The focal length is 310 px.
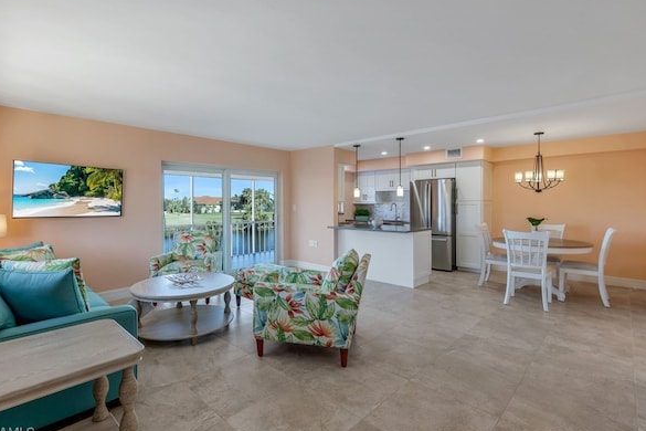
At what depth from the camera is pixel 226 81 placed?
2.85 metres

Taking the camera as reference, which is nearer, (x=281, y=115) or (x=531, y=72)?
(x=531, y=72)

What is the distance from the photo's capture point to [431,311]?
13.1 feet

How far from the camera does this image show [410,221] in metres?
7.15

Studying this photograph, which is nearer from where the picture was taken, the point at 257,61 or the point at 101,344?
the point at 101,344

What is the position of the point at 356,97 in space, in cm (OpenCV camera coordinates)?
(36, -131, 340)

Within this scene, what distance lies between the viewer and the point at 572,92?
10.7ft

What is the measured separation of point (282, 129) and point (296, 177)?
1.92 m

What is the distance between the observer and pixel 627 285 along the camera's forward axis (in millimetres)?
5268

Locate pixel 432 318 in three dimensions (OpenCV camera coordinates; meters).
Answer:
(1.30, 1.23, 3.72)

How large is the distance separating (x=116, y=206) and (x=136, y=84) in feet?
6.88

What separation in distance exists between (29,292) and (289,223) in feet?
16.5

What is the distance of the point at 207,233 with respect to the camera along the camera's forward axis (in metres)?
4.52

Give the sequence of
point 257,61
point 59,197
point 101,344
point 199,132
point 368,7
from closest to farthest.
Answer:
point 101,344 → point 368,7 → point 257,61 → point 59,197 → point 199,132

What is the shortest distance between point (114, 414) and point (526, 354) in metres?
3.35

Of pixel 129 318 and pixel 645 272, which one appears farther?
pixel 645 272

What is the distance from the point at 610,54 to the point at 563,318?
2882 millimetres

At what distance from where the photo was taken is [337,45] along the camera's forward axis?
7.45 feet

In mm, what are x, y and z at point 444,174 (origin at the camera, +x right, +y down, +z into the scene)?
(2546, -878, 6523)

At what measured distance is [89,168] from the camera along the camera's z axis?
3.96 meters

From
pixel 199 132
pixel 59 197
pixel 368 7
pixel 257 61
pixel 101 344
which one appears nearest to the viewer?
pixel 101 344

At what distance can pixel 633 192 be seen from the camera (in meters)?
5.18

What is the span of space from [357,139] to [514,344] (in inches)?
150
